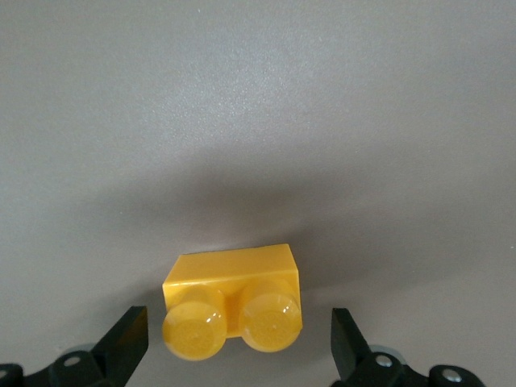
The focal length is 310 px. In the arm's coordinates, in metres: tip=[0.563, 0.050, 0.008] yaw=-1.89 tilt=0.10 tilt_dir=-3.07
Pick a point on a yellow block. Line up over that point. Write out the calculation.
Yellow block: at (234, 302)
Spot straight below the gripper: (240, 315)
Offset right in the picture ~ -0.002 m
Offset up in the picture ~ 0.020 m
Picture right, in the arm's axes = (cos(yaw), sin(yaw)) = (cos(-1.89), sin(-1.89)) = (-0.314, -0.949)
Picture up, in the arm's axes = (-sin(yaw), cos(yaw)) = (0.949, -0.314)
Move = offset right * picture right + offset up * picture up = -0.002 * (-0.314, -0.949) + 0.020 * (0.949, -0.314) = (0.020, -0.004) m
Goal = tip + move = (0.563, 0.050) + (0.020, -0.004) = (0.583, 0.046) m
Length of the move = sqrt(0.020**2 + (-0.004)**2) = 0.02040 m
Already lined up (within 0.02 m)? 0.02040 >= 0.02, so no
